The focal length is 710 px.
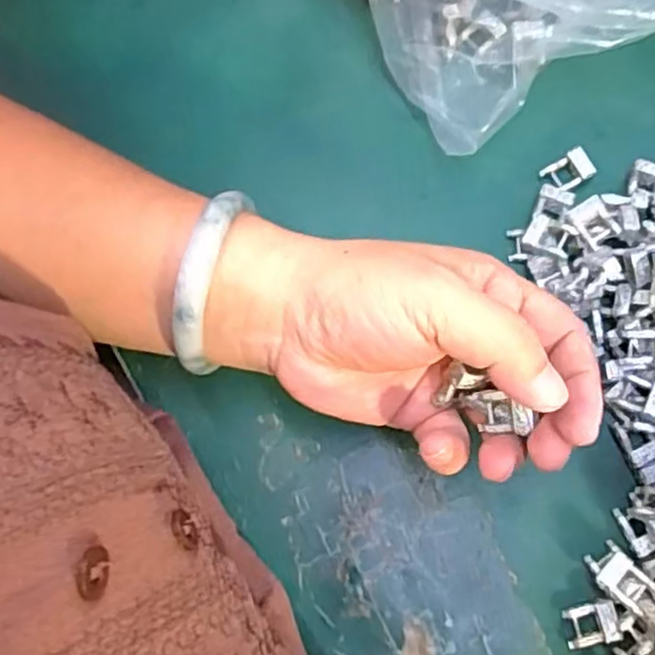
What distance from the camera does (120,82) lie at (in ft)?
1.209

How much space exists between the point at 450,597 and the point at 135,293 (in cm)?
17.9

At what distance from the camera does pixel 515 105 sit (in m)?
0.335

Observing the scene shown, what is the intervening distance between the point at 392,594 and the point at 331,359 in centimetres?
12.0

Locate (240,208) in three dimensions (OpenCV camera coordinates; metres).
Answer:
(-0.030, -0.043, 0.261)

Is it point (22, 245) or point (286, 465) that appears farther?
point (286, 465)

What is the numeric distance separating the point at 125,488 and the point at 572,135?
26.4 cm

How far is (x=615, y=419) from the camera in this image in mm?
306

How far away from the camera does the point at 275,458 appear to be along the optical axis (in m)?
0.316

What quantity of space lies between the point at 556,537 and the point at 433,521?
0.179ft

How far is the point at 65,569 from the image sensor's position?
6.81 inches

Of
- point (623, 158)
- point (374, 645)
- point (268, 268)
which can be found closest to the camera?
point (268, 268)

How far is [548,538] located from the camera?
0.303m

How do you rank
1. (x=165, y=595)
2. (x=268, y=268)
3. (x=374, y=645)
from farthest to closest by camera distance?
(x=374, y=645), (x=268, y=268), (x=165, y=595)

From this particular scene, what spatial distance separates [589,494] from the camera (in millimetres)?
304

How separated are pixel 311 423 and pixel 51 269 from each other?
0.123 m

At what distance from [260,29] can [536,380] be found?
243mm

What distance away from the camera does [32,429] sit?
0.609 ft

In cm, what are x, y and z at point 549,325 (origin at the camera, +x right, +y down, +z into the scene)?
(7.7, -0.1, 23.8)

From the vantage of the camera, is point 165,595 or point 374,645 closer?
point 165,595

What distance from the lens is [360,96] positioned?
0.352 m

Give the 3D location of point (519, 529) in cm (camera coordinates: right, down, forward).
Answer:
(8.5, 8.9, 30.5)

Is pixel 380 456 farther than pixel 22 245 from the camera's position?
Yes
